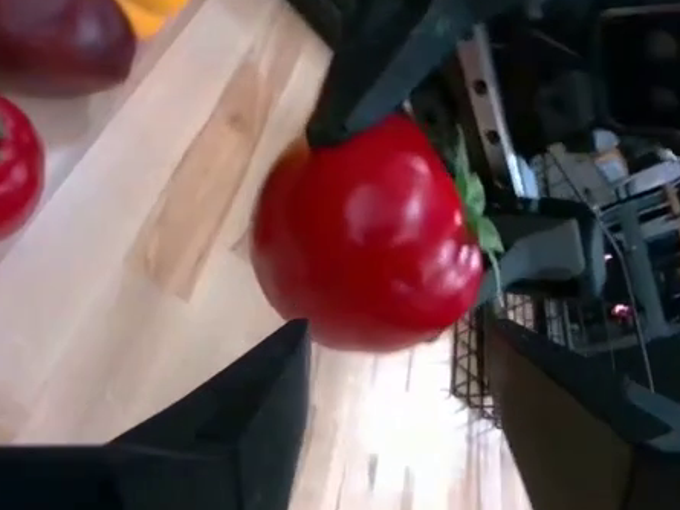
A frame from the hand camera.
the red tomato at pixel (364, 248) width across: 5.7 centimeters.
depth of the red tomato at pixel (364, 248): 11.8 centimeters.
